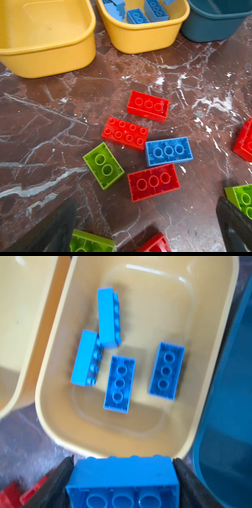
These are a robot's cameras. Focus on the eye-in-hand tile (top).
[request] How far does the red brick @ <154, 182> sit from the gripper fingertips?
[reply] 9.8 cm
